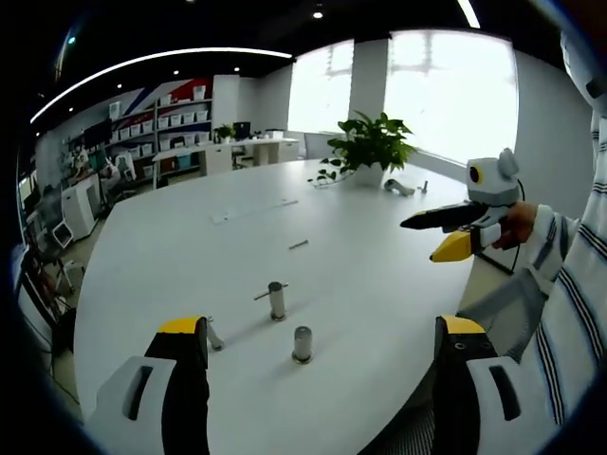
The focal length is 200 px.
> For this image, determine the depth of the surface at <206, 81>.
approx. 339.2 cm
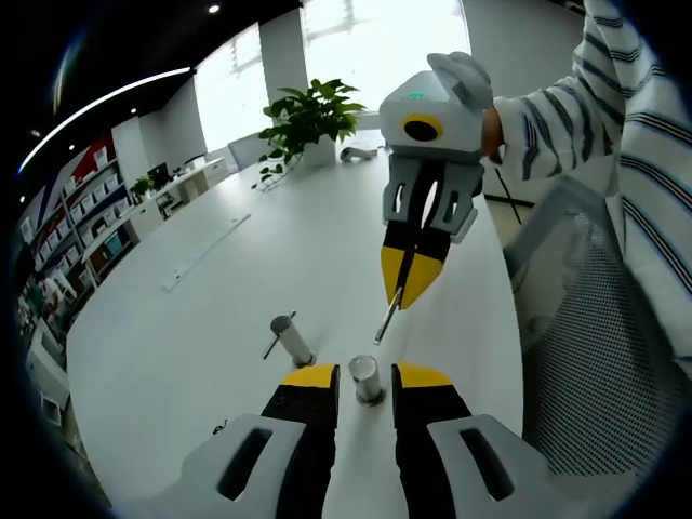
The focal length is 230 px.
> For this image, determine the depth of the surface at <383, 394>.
approx. 18.3 cm
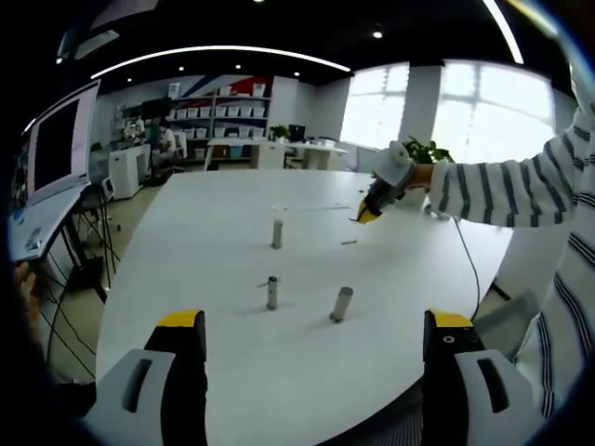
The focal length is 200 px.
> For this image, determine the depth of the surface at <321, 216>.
approx. 63.1 cm
